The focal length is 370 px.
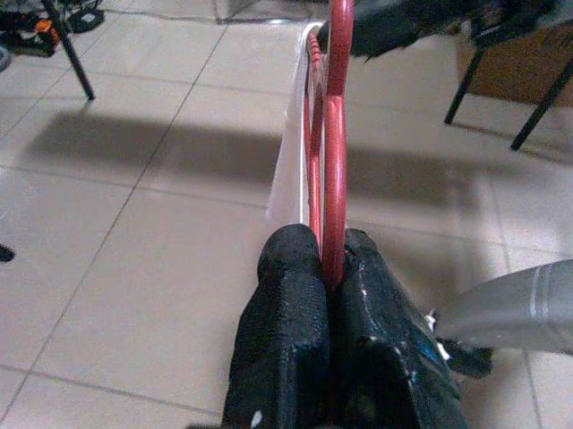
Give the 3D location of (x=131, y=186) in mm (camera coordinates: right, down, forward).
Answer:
(-460, -82, 1070)

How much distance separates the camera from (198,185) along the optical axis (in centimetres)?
106.7

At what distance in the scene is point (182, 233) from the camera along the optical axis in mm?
974

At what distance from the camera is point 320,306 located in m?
0.064

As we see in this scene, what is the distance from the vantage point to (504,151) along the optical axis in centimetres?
113.5

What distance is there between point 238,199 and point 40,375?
0.608m

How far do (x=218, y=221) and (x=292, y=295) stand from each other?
952 mm

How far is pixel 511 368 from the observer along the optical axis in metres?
0.784

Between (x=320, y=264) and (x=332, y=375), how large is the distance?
2.1 centimetres

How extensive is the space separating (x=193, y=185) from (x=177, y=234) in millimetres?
168

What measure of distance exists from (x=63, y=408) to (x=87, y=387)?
0.054 metres

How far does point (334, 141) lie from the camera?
71mm

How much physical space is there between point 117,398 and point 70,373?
0.414 feet

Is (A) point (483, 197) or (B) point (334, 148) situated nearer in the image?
(B) point (334, 148)

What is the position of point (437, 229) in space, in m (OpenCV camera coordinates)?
(0.404, 0.041, 0.976)

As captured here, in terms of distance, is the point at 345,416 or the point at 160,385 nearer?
the point at 345,416

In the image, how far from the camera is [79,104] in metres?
1.292

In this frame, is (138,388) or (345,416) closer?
(345,416)

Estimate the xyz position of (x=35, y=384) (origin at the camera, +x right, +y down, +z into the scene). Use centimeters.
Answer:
(-53.7, 36.5, 77.4)

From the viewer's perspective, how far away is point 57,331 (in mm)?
837

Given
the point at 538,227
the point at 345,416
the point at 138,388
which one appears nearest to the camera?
the point at 345,416

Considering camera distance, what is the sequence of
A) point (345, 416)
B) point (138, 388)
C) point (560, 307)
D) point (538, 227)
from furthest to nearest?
point (538, 227), point (138, 388), point (560, 307), point (345, 416)

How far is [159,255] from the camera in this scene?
941mm
